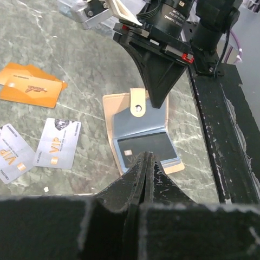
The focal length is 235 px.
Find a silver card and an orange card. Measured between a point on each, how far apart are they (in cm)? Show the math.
Silver card: at (58, 143), depth ≈ 35.7 cm
Orange card: at (31, 89), depth ≈ 39.7 cm
Offset in the image plane ≈ 11.0 cm
Depth offset = 39.7 − 35.7 = 4.0 cm
Distance = √(offset in the image plane² + depth offset²) = √(11.0² + 4.0²) = 11.7 cm
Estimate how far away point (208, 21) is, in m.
0.492
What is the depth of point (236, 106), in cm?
49.4
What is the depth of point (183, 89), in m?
0.491
